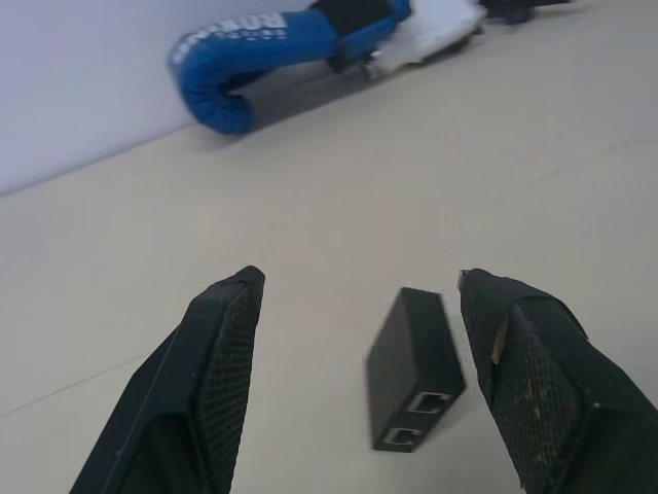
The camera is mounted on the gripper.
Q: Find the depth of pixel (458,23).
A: 19.9 inches
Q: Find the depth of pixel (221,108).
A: 18.3 inches
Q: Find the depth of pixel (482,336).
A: 3.4 inches
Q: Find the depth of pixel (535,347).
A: 2.6 inches
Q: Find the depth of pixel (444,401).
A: 5.5 inches
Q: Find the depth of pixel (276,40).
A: 17.0 inches
